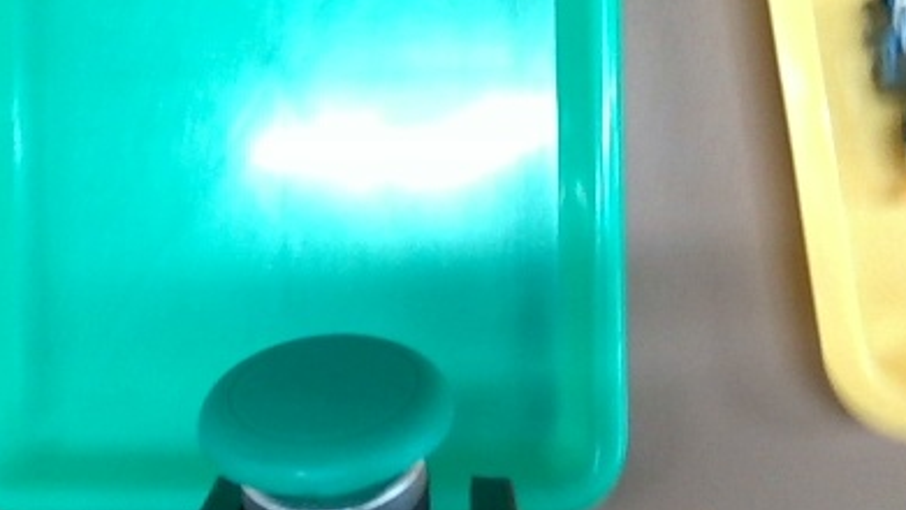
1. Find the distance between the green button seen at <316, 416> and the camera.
I'd say 13.3cm.
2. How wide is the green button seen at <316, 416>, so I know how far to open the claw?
About 3.8cm across.
